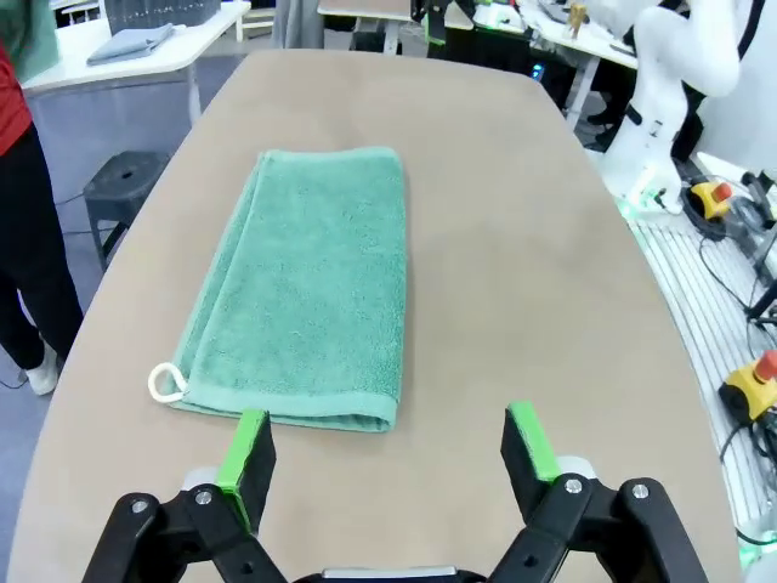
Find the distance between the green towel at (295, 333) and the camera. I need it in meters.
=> Approx. 0.357 m.
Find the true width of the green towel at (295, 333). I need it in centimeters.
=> Approx. 18.5 cm.
